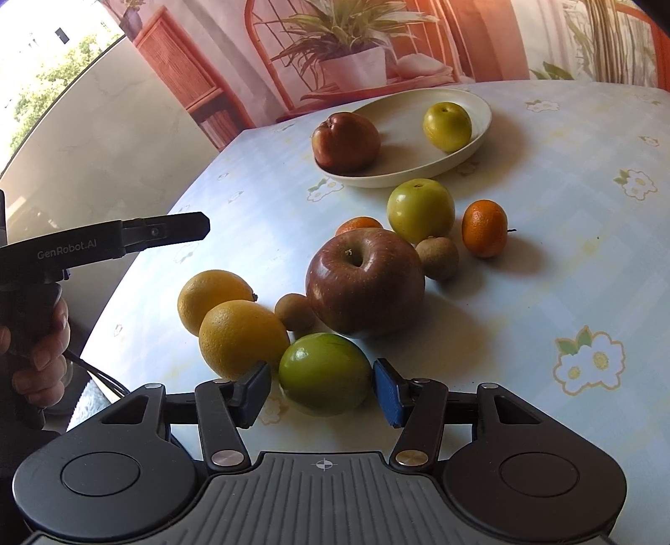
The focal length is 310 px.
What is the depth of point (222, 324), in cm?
17.0
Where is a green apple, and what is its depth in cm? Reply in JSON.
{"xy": [419, 208], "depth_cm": 18.5}
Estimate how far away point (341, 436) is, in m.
0.162
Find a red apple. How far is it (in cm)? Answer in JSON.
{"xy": [366, 282], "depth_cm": 14.8}
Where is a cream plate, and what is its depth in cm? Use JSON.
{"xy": [408, 156], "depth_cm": 27.8}
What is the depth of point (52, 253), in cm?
11.0
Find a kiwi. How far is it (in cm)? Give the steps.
Location: (438, 254)
Opposite edges: (432, 237), (447, 279)
Size in pixels = √((447 − 432)² + (279 − 237)²) = 45 px
True size ≈ 2.6 cm
Distance from the camera = focal length × true size ÷ size in pixels = 310 × 2.6 ÷ 45 = 17.9 cm
